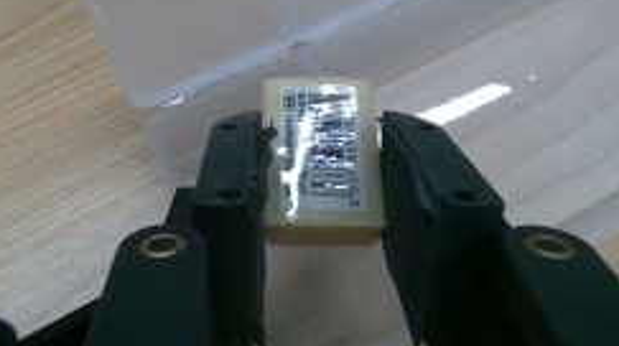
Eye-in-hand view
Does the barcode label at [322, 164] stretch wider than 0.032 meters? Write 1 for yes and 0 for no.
0

